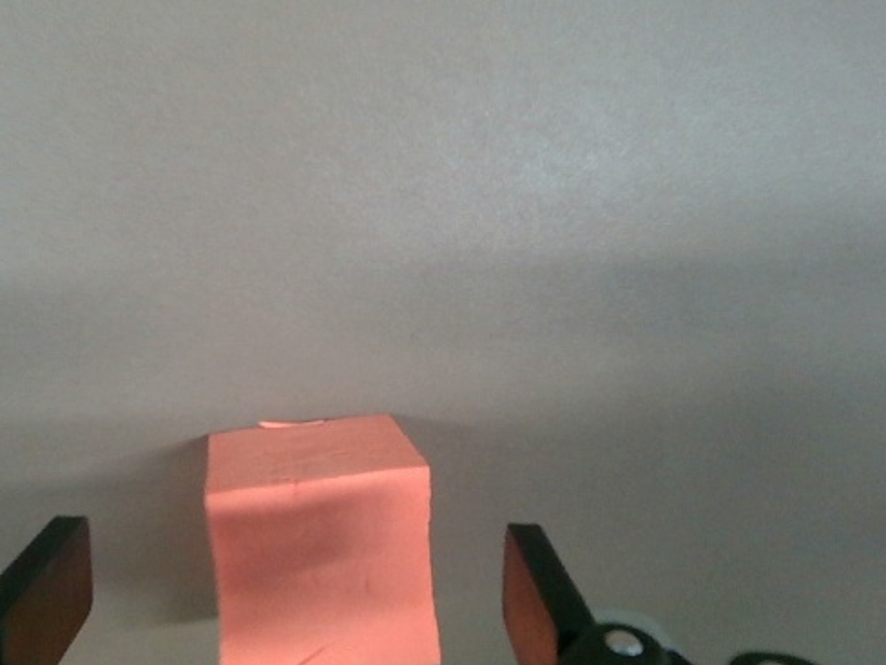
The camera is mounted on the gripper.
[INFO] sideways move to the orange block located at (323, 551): 0.5 cm to the right
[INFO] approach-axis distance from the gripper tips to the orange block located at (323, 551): 2.0 cm
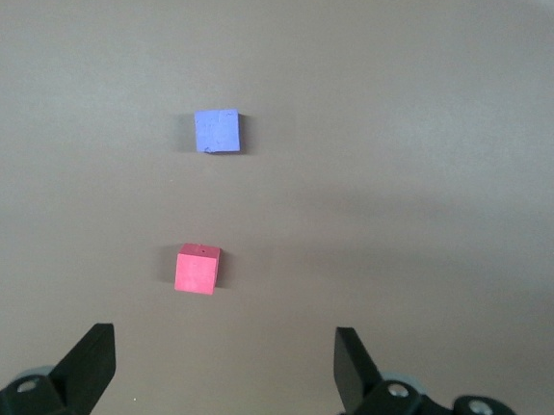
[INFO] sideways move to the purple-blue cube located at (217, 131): 3.6 cm to the left
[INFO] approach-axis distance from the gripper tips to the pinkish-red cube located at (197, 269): 40.3 cm
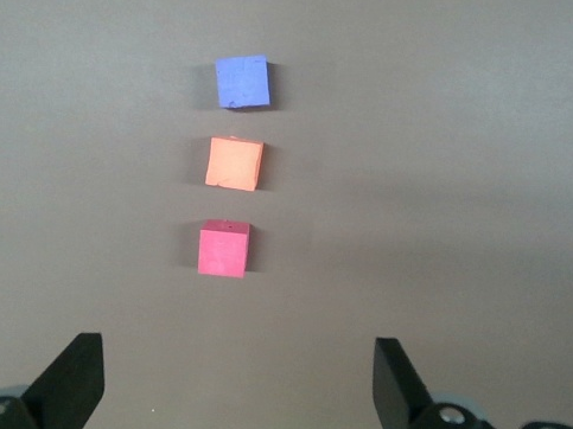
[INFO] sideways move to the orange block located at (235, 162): 3.1 cm to the left
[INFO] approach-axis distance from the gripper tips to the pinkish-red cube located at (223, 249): 42.6 cm
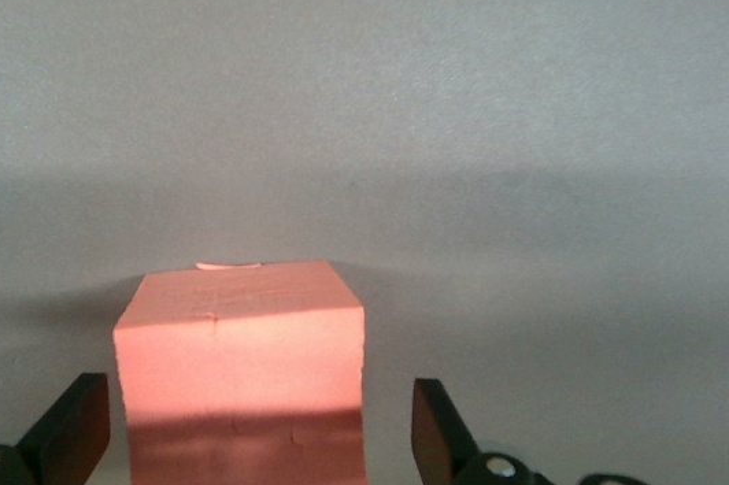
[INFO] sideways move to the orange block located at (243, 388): 0.2 cm to the left
